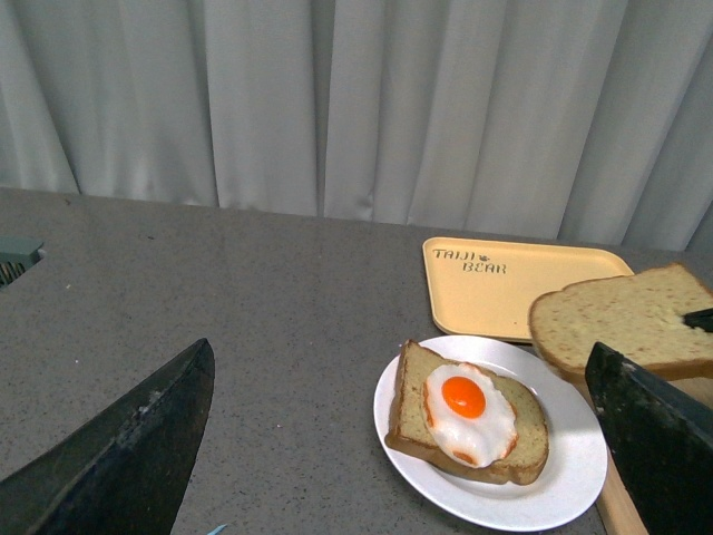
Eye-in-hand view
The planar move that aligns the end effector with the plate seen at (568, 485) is 160mm right and 255mm down.
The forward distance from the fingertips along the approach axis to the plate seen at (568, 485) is 141mm.
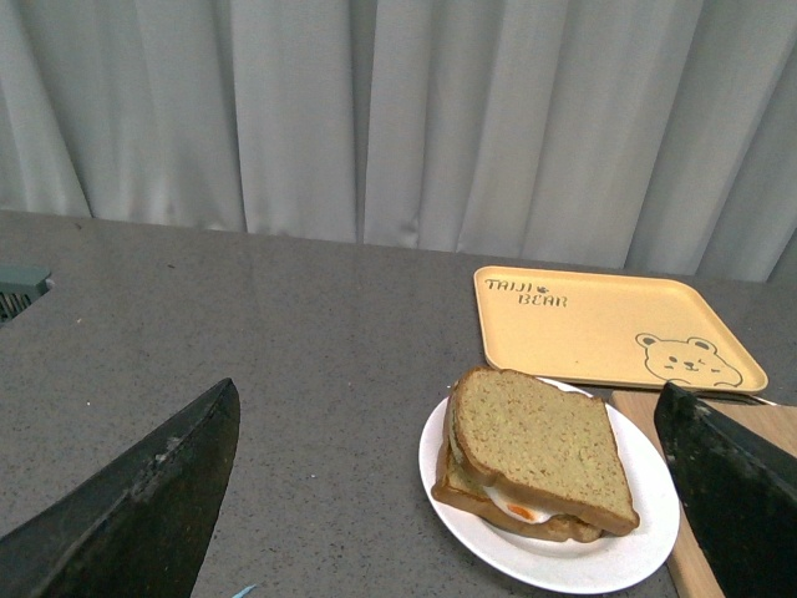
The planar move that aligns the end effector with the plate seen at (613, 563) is 138mm right and 255mm down.
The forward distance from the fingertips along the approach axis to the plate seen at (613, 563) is 126mm.
